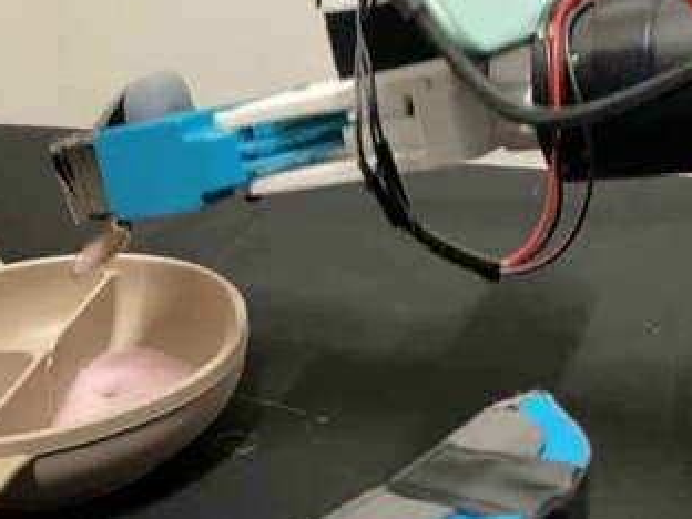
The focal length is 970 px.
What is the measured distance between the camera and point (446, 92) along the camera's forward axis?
309 millimetres

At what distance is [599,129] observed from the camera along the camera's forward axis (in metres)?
0.301

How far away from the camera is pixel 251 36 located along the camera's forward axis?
0.757 meters

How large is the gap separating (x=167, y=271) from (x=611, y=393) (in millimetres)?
223

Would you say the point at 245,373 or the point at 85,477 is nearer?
the point at 85,477

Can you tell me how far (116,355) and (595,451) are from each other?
0.764 ft

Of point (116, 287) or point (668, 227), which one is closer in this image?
point (116, 287)

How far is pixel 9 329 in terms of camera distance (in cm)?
48.2

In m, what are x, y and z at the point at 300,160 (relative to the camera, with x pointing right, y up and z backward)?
(-0.016, 0.035, -0.348)

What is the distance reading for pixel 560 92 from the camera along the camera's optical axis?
294 mm

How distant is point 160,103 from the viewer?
401 mm

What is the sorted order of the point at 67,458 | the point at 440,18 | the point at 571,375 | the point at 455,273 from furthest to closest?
1. the point at 455,273
2. the point at 571,375
3. the point at 67,458
4. the point at 440,18

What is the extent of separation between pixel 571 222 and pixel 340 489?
0.913 feet

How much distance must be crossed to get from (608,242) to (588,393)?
0.536ft

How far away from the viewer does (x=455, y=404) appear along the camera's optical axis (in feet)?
1.423

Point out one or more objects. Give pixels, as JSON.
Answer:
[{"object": "spoon", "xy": [105, 247]}]

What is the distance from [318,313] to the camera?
0.521m

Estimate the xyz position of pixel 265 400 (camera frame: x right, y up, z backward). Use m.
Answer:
(-0.038, -0.066, -0.451)
